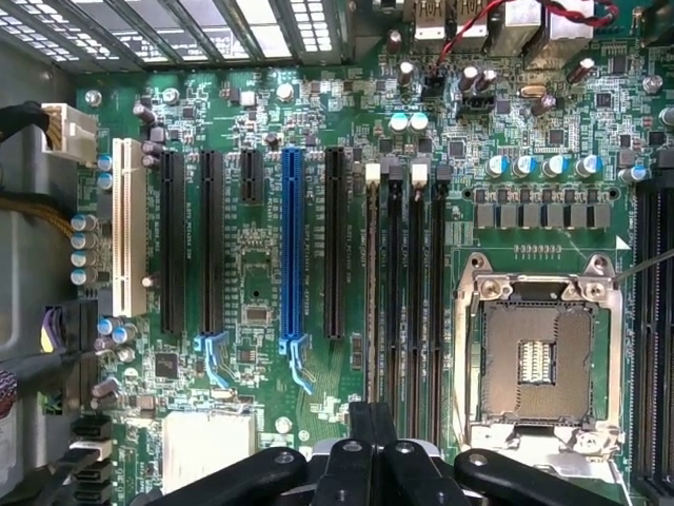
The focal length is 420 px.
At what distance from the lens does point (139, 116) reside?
0.201m

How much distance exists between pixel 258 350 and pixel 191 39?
5.83 inches

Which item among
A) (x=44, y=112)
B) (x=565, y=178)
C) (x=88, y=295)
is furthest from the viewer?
(x=88, y=295)

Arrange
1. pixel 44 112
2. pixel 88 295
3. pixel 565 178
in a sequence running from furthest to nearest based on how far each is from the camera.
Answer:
pixel 88 295 → pixel 565 178 → pixel 44 112

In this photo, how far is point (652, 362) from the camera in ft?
0.619

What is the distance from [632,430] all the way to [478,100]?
6.72 inches

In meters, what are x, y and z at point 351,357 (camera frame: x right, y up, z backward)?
(0.007, -0.049, -0.204)

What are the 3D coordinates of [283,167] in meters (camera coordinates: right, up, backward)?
(-0.025, 0.043, -0.196)

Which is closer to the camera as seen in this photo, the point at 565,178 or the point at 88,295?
the point at 565,178

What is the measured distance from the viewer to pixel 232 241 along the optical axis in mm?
209

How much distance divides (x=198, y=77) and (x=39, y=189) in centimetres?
9.6

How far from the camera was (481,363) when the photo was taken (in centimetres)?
19.7

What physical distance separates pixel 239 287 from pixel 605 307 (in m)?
0.175

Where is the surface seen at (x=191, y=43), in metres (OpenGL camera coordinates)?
(-0.066, 0.097, -0.186)

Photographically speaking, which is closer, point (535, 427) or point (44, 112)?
point (44, 112)

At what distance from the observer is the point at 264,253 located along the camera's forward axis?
20.7 cm

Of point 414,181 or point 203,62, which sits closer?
point 414,181

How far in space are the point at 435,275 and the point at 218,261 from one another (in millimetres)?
106

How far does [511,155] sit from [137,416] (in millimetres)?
229

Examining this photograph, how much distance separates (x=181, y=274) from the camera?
208 millimetres

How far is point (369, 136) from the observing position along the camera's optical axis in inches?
7.93

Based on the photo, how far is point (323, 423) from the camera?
0.206 metres

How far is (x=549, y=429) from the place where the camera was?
194 millimetres
